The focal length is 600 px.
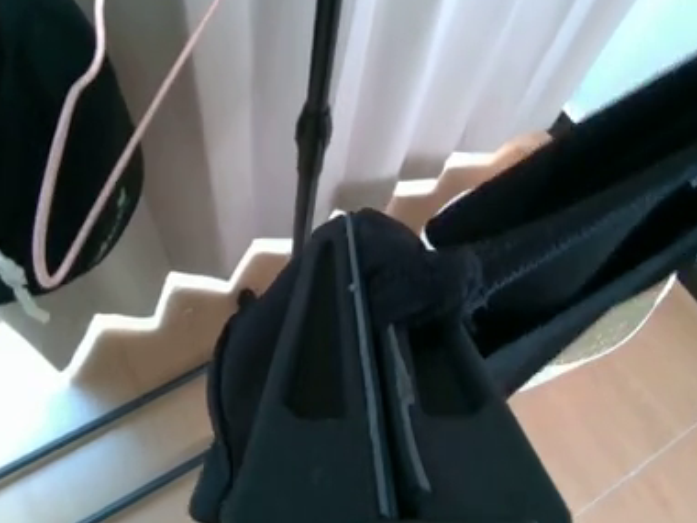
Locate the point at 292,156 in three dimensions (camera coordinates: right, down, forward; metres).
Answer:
(-0.104, -0.197, 1.131)

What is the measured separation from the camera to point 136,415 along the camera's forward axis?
1244mm

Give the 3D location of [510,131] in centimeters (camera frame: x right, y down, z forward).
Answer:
(42.5, -34.2, 159.8)

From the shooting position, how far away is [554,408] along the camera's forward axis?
1368mm

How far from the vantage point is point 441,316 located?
114 millimetres

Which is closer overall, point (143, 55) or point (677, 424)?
point (143, 55)

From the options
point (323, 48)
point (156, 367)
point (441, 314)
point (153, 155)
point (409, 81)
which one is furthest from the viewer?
point (156, 367)

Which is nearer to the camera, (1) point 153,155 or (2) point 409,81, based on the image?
(1) point 153,155

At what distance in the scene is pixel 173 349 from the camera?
1.322m

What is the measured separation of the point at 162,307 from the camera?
1.366 m

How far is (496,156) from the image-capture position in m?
1.683

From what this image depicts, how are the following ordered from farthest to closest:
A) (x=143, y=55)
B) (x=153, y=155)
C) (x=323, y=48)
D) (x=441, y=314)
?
(x=153, y=155)
(x=143, y=55)
(x=323, y=48)
(x=441, y=314)

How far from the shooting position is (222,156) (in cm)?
99.2

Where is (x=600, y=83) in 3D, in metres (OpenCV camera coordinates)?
(0.630, -0.446, 1.535)

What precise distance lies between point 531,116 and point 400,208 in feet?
1.356

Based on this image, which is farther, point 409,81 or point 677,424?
point 677,424

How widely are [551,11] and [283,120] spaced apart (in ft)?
1.886

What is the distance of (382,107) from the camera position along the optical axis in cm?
114.3

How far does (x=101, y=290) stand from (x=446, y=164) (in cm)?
88.2

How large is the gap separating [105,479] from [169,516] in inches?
5.89

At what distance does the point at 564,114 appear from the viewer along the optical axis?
1.679m

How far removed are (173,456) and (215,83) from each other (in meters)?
0.773

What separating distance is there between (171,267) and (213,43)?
65.8cm
